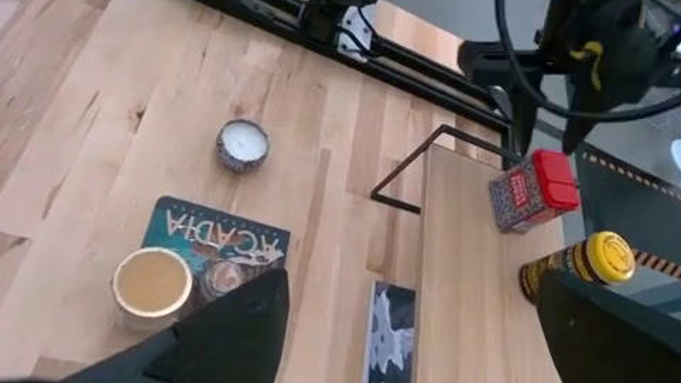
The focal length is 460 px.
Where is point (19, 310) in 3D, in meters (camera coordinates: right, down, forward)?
(-0.289, 0.108, 0.432)

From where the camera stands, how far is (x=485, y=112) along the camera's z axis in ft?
2.559

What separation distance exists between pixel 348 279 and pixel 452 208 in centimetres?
16.3

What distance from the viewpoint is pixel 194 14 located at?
649mm

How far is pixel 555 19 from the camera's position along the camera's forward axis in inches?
13.66

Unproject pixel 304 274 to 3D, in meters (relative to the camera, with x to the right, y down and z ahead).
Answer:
(-0.042, 0.099, 0.550)

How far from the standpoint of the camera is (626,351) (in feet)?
0.239

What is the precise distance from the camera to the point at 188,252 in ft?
1.649

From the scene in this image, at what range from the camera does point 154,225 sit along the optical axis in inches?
19.76

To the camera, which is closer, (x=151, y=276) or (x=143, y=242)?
(x=151, y=276)

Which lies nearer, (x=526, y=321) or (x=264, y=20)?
(x=526, y=321)

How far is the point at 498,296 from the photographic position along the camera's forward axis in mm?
465

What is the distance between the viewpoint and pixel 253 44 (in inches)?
26.31

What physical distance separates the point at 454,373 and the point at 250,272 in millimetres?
244

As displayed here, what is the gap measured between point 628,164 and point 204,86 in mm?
2167

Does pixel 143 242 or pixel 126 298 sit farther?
pixel 143 242

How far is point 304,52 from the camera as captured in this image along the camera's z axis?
0.699 metres

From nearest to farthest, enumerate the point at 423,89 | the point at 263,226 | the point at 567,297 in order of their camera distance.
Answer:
the point at 567,297 → the point at 263,226 → the point at 423,89

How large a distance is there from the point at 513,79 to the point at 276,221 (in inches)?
12.76

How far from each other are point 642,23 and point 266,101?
17.63 inches

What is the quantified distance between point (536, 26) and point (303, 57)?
6.962 feet

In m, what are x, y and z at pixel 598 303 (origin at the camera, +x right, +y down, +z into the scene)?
(0.048, 0.021, 0.082)

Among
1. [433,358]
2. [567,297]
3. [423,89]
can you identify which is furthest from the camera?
[423,89]
